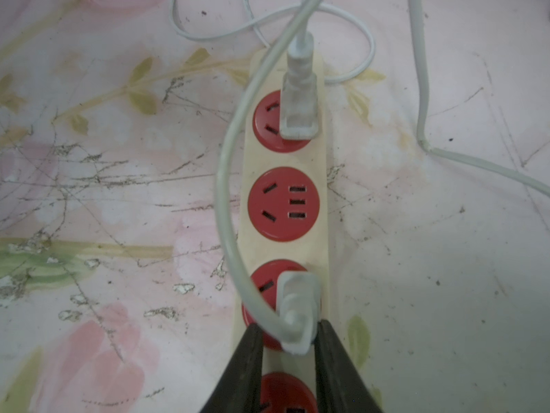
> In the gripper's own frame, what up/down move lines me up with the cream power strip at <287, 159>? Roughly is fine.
2 inches up
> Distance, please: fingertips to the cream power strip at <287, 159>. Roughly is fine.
approx. 3 inches
